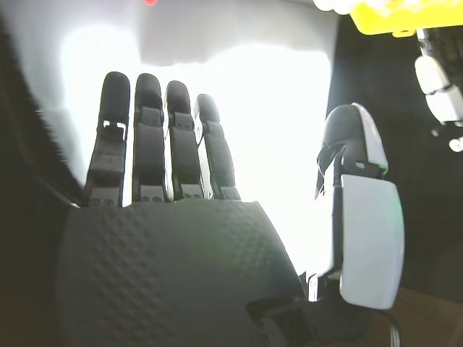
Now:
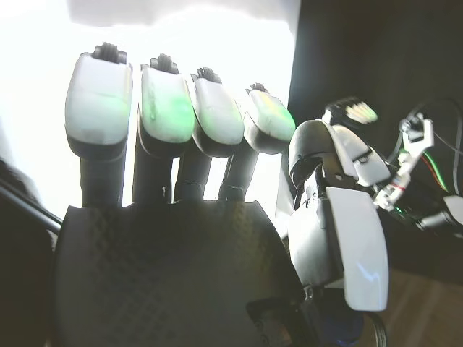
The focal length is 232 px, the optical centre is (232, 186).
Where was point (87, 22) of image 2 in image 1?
[153, 62]
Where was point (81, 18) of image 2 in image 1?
[149, 59]
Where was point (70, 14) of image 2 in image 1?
[141, 56]
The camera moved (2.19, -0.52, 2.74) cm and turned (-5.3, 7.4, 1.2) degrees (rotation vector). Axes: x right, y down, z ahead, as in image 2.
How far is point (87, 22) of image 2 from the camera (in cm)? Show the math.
In image 1: (153, 62)
Lens distortion: too large to triangulate
Depth by eye ≈ 28.8 cm
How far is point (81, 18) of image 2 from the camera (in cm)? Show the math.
In image 1: (149, 59)
Lens distortion: too large to triangulate
Depth by eye ≈ 28.3 cm
